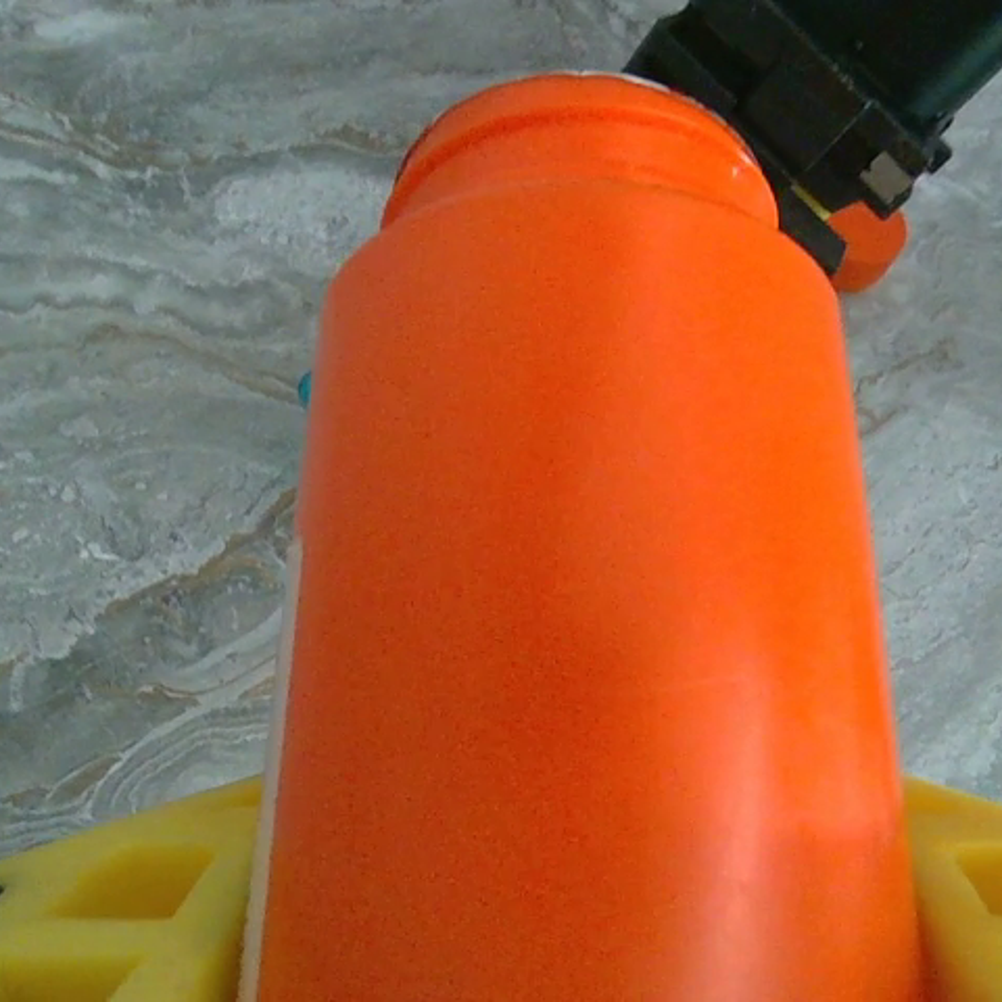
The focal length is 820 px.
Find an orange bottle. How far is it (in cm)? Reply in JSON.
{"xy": [583, 767], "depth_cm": 5.2}
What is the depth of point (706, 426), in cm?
6.1
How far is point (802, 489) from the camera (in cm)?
6.4
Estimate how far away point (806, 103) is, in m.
0.164
